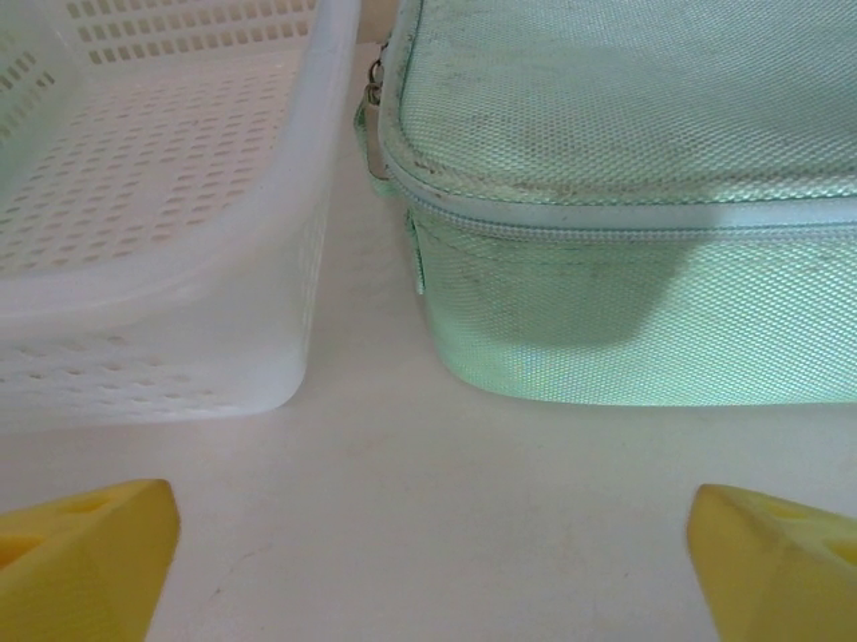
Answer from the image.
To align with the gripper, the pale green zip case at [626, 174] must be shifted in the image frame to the left.
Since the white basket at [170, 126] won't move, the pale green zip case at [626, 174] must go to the left in the image to meet it.
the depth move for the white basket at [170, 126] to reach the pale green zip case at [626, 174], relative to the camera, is closer
